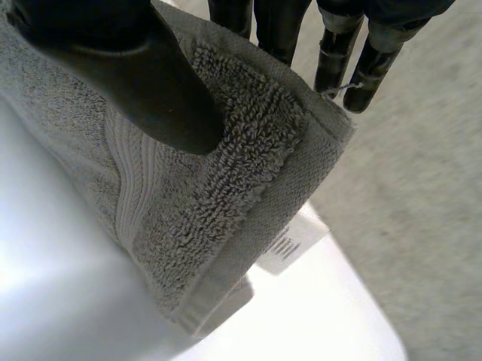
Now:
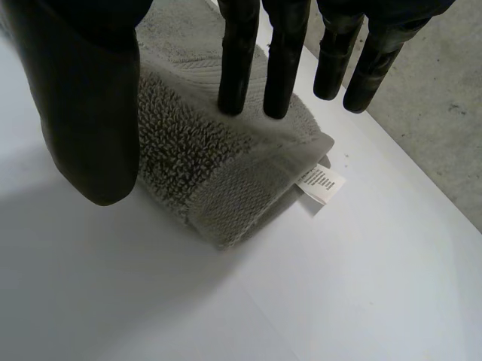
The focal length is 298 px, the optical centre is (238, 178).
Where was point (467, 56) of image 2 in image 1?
[395, 199]
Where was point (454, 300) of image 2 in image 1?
out of view
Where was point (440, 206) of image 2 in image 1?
[363, 314]
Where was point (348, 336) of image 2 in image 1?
out of view
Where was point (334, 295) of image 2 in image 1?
out of view
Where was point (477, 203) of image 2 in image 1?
[398, 313]
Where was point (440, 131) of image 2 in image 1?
[374, 250]
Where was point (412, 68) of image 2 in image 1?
[357, 198]
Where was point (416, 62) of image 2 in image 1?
[360, 194]
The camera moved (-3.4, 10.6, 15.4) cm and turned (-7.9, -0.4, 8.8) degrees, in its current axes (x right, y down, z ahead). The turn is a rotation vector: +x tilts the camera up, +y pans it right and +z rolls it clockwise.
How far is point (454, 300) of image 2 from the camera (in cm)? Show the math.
Match in image 1: out of view, so can't triangulate
Depth by eye: about 35.1 cm
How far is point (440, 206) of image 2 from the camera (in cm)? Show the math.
Match in image 1: (363, 314)
Lens distortion: small
Corrected for the turn = (363, 314) rotated by (7.9, 0.4, -8.8) degrees = (375, 248)
Disparity in x = 375 - 440 = -65 px
Pixels from centre = 375 - 238 = 137 px
Depth = (focal length * move right - pixels from centre * move ahead) / disparity = (298 * (-3.4) - 137 * 15.4) / (-65) = (-1013.2 - 2109.8) / (-65) = -3123 / (-65) = 48.0 cm
